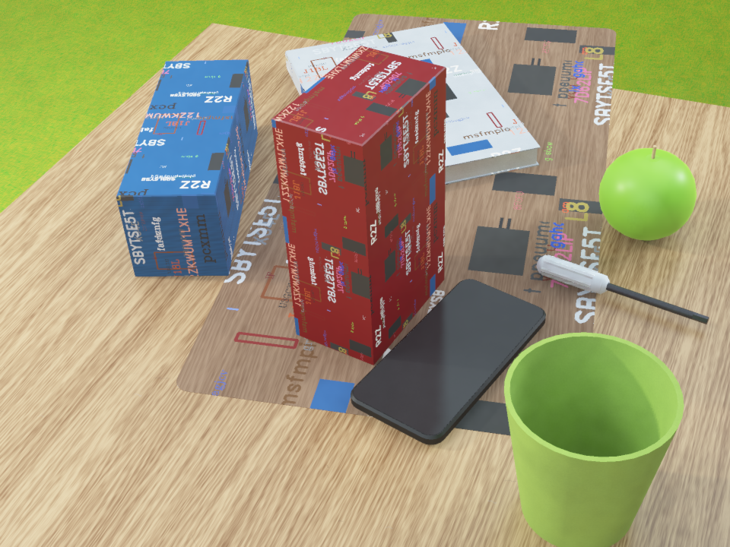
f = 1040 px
> Please determine how far apart the box at pixel (363,199) and the cup at pixel (592,418) are. Answer in a sentence.
Between the box at pixel (363,199) and the cup at pixel (592,418), the distance is 18.3 centimetres.
> Please determine how far apart point (726,437) and the phone at pixel (448,361) are. Answer in a sentence.
Between point (726,437) and the phone at pixel (448,361), the distance is 17.7 centimetres.
> Please determine how far apart point (305,295) and point (508,387) are. Tell me briefly.
Between point (305,295) and point (508,387), the distance is 18.7 centimetres.
> Please determine how far apart point (709,4) and point (603,211) are. Tell me briefly.
Between point (709,4) and point (603,211), the distance is 193.3 centimetres.
> Please determine how far apart point (68,324) and point (252,184) are. Tell me briefly.
Between point (68,324) and point (252,184), the distance is 20.1 centimetres.
> please estimate depth for the phone at pixel (448,361)
Tell me briefly.
The phone at pixel (448,361) sits 68.2 centimetres from the camera.
> How far back from the lens is the cup at pixel (592,418)? Answer in a sentence.
The estimated depth of the cup at pixel (592,418) from the camera is 60.2 centimetres.
> Which one is more distant from the lens: point (709,4) or the box at pixel (363,199)? Answer in a sentence.
Of point (709,4) and the box at pixel (363,199), the one with the larger depth is point (709,4).
